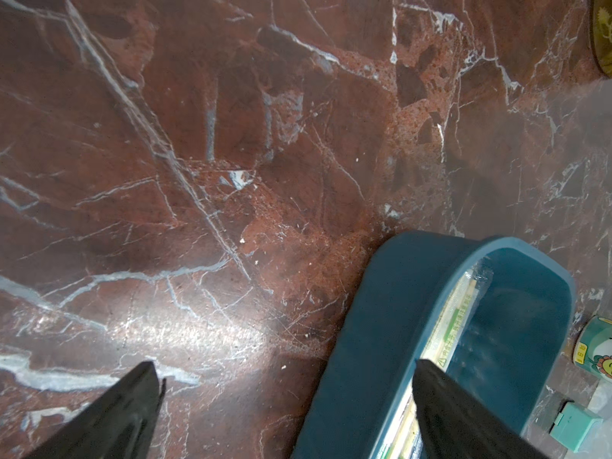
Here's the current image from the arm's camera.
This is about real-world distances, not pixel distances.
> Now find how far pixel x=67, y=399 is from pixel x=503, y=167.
Estimated: 0.344 m.
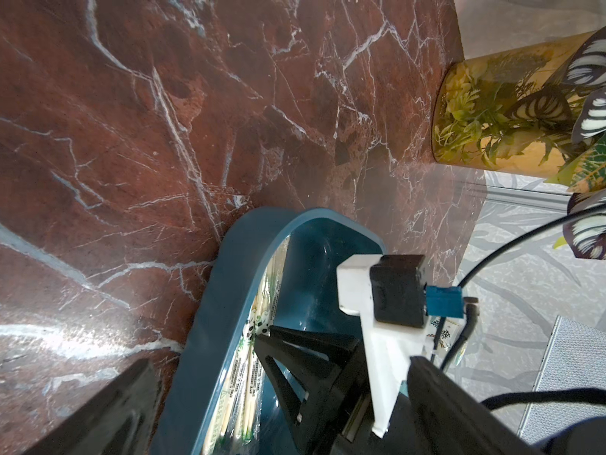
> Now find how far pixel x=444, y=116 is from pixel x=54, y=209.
Estimated: 0.450 m.
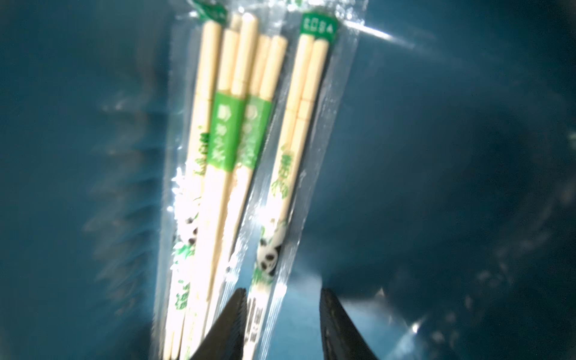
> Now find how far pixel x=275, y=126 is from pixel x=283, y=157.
Estimated: 0.013 m.
